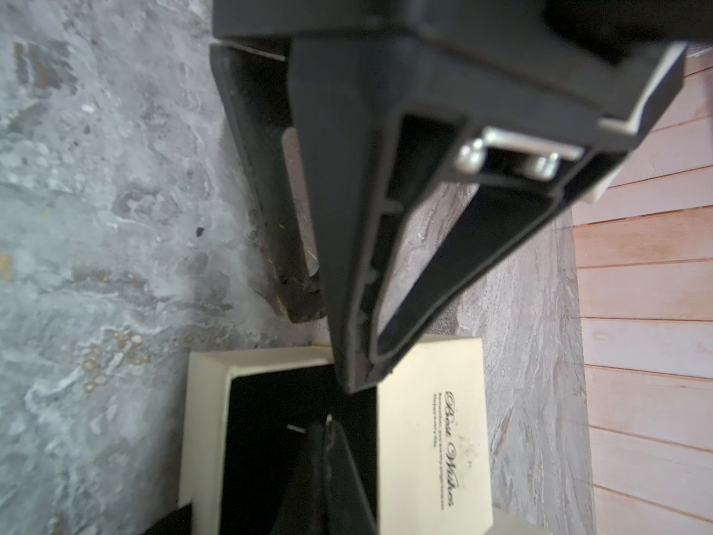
[INFO] sensor-to-spot at [525, 463] distance: 28.3cm
[INFO] the spot at [235, 258] z-depth: 10.9cm
[INFO] direct distance the spot at [525, 463]–the spot at [111, 293]: 32.5cm
[INFO] distance from camera to the spot at [101, 171]: 8.2cm
[INFO] depth reading for the spot at [623, 148]: 6.8cm
